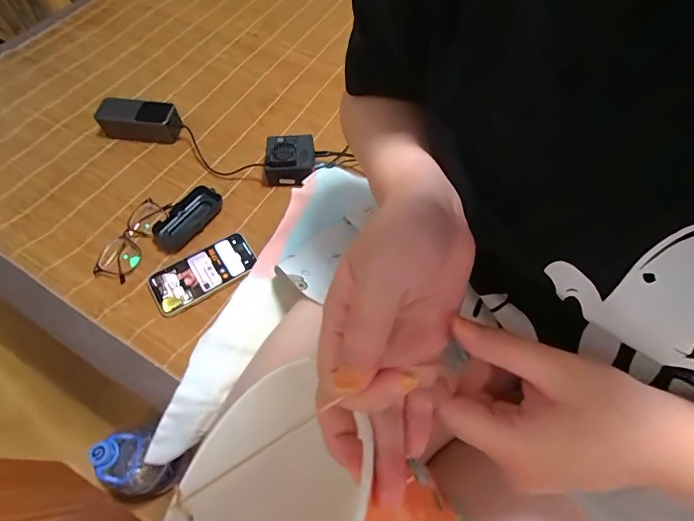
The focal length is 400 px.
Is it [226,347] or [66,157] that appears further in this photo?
[66,157]

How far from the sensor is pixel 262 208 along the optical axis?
0.635 meters

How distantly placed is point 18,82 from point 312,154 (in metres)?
0.633

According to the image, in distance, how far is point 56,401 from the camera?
0.888 metres

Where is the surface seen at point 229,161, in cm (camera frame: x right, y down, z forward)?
(-20.6, -17.5, 67.8)

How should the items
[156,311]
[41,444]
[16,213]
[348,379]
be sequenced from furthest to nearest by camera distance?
[41,444] > [16,213] > [156,311] > [348,379]

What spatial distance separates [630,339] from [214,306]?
1.573 ft

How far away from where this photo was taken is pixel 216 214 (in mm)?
615

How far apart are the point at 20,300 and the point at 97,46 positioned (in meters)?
0.598

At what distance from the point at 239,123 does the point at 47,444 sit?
0.786 metres

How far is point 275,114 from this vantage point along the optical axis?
0.724m

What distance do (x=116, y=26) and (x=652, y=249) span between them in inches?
41.87

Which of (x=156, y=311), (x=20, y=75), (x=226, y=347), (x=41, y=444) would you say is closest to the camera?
(x=226, y=347)

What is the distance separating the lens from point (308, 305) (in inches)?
16.06

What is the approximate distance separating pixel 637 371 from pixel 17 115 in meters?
0.959

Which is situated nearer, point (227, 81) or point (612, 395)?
point (612, 395)

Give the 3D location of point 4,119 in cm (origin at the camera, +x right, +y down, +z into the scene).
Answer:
(-61.2, -25.3, 68.2)

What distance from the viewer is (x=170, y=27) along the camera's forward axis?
0.851 meters

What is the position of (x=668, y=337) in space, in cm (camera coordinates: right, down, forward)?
(16.8, 4.0, 21.4)

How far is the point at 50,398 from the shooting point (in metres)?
0.887

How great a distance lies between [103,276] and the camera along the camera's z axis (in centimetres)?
56.5

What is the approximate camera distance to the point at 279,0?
92.8 centimetres

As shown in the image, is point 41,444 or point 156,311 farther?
point 41,444
